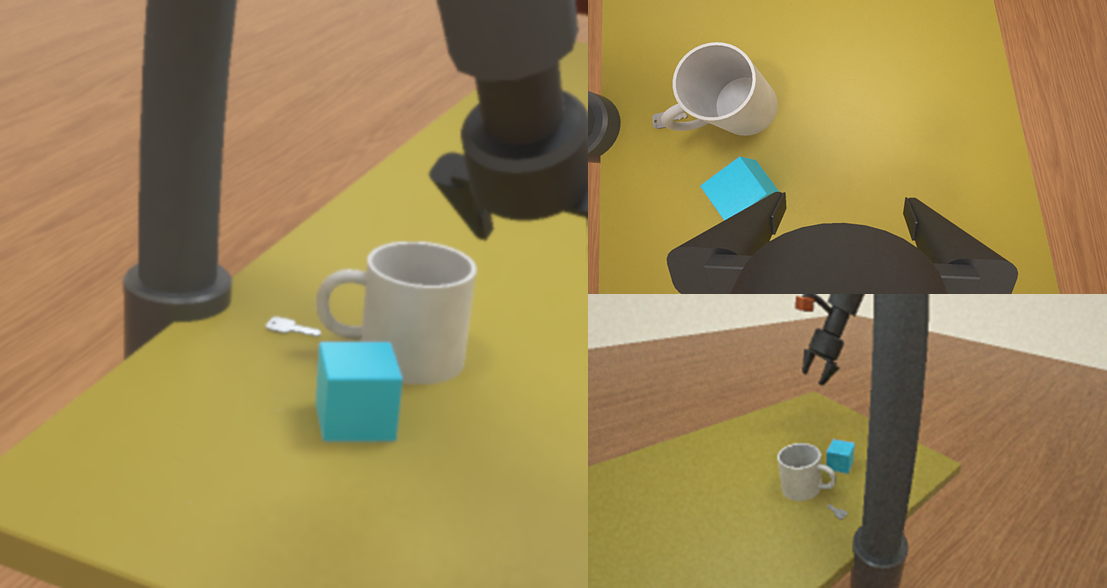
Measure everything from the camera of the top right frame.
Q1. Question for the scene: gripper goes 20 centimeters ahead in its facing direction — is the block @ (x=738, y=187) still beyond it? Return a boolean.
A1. false

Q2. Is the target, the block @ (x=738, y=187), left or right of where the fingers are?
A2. left

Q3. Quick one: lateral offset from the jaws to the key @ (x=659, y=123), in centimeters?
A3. 24 left

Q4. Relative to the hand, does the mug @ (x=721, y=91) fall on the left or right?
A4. left

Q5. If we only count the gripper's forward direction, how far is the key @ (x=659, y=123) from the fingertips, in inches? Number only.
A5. 7

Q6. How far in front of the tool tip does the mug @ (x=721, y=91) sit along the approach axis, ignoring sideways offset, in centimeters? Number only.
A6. 20

